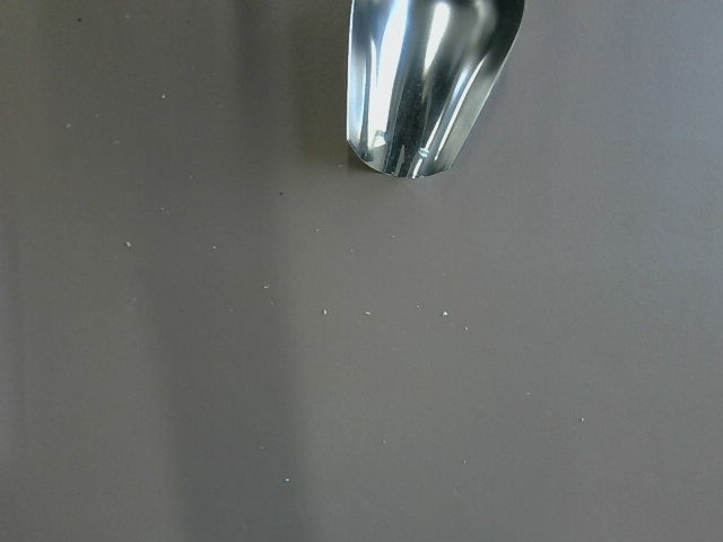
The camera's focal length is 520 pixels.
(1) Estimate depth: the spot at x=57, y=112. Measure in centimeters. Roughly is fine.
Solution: I'd estimate 34 cm.
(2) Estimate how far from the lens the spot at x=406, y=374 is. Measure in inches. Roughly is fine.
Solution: 14 in from the camera.
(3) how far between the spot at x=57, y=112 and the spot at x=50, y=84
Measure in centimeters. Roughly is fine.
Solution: About 2 cm.
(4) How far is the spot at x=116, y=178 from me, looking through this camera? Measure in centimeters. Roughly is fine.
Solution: The depth is 35 cm.
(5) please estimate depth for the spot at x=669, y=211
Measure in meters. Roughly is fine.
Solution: I'd estimate 0.35 m.
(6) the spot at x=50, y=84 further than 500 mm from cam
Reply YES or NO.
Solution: NO.
